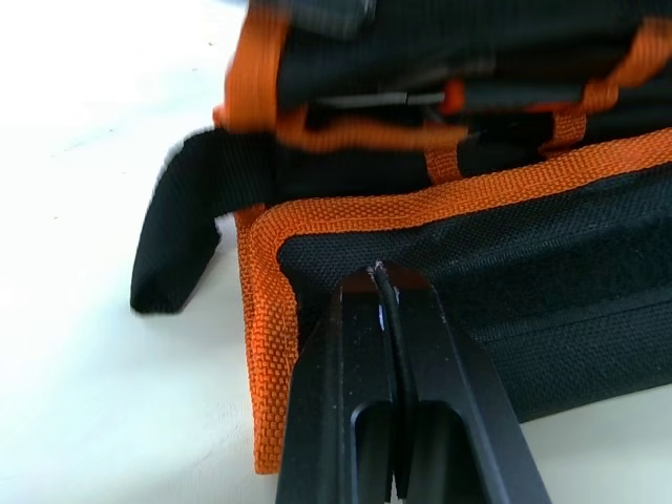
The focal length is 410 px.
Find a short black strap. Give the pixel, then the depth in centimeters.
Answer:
(179,247), 9.9 centimeters

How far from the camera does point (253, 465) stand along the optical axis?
8.5 cm

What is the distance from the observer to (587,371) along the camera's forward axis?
90mm

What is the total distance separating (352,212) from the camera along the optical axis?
11.1cm

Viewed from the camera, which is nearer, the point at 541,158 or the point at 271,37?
the point at 271,37

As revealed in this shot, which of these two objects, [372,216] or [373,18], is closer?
[373,18]

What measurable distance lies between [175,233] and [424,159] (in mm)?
70

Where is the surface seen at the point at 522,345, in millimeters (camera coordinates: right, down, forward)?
(42, 22, 92)

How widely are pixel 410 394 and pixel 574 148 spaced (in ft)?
0.309

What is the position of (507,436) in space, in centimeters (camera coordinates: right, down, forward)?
(2.3, 2.5, 5.5)

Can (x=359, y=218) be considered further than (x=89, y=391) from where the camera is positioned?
Yes

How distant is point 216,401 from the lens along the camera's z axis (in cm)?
9.0

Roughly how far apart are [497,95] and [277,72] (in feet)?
0.182

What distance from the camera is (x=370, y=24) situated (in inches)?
3.01

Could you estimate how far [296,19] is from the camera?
0.075 metres

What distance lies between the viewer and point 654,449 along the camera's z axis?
0.275 ft

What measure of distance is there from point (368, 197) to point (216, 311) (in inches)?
1.97

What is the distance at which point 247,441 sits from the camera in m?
0.087
